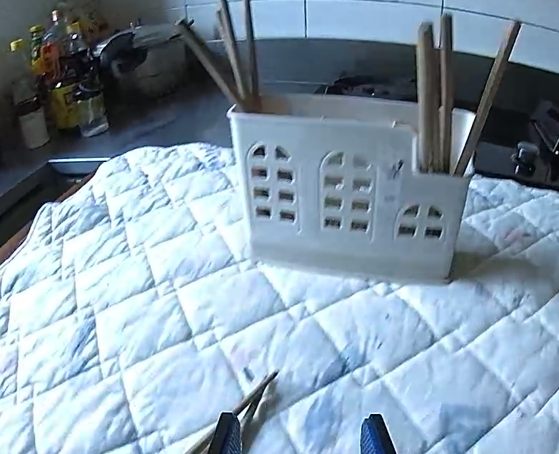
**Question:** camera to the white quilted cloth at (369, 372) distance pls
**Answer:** 29.3 centimetres

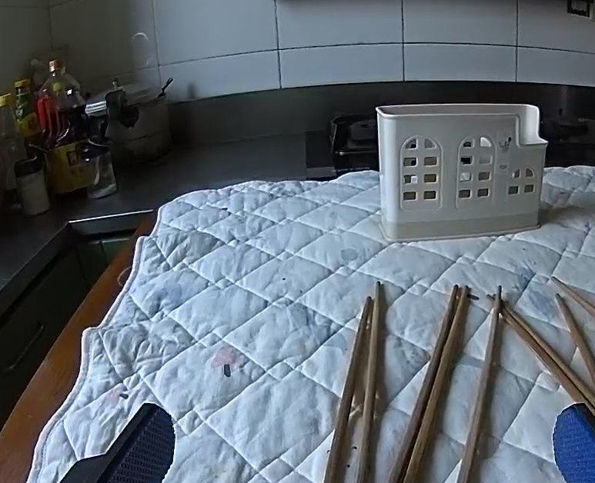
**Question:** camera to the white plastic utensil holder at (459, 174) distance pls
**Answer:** 48.5 centimetres

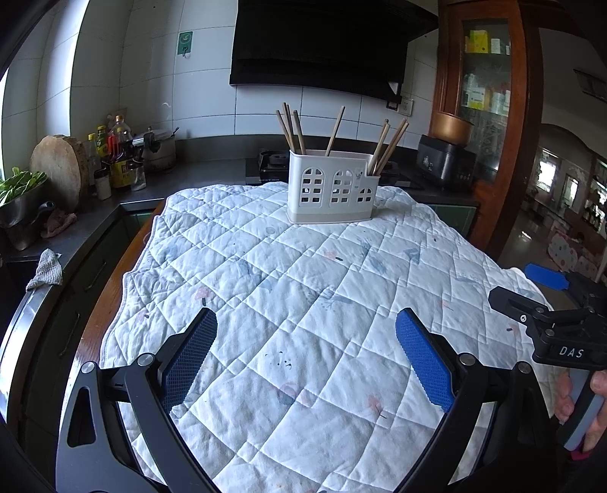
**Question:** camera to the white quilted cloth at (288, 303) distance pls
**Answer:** 29.1 centimetres

